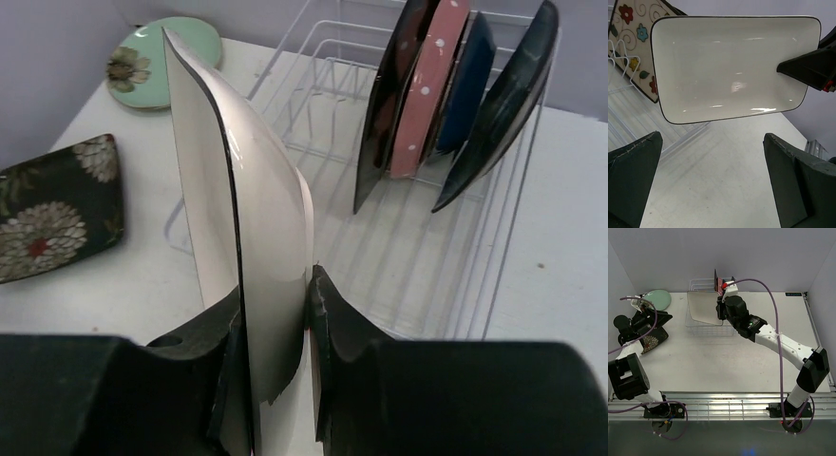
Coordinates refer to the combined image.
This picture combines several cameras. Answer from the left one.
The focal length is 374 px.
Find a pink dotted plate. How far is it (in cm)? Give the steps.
Pixel: (432, 86)
Edge pixels: (411, 82), (441, 92)
Size in the image = √((441 - 411)² + (92 - 82)²) = 32 px
Actual size ≈ 2.9 cm
Depth = focal length × actual size / size in the image = 374 × 2.9 / 32 = 33.9 cm
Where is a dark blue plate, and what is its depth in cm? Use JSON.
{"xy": [472, 81], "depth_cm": 35.4}
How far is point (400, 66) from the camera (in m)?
0.294
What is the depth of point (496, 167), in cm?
46.5
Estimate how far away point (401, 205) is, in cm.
46.3
